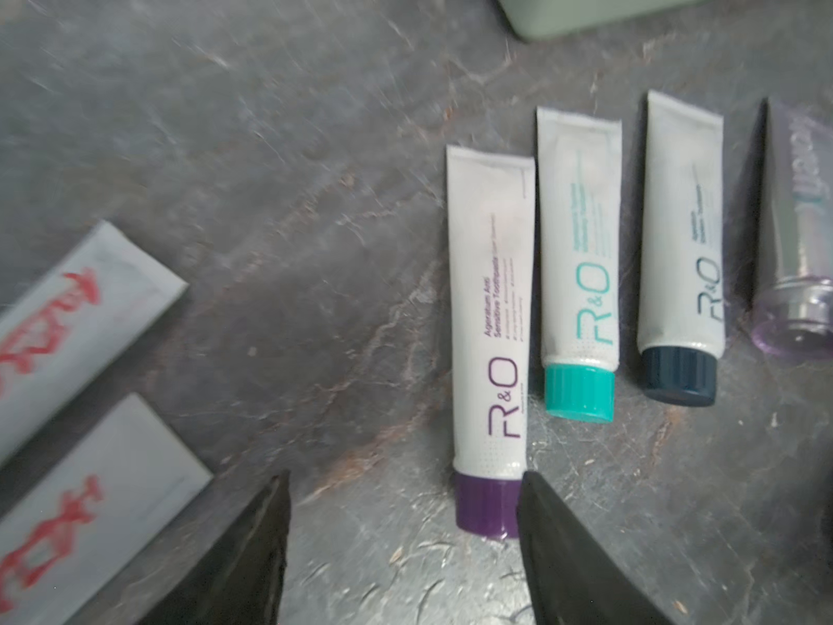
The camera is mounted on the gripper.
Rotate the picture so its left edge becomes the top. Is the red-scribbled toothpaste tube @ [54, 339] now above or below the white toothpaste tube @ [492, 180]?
Above.
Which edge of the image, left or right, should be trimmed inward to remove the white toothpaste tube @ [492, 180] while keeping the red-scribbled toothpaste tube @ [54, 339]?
Right.
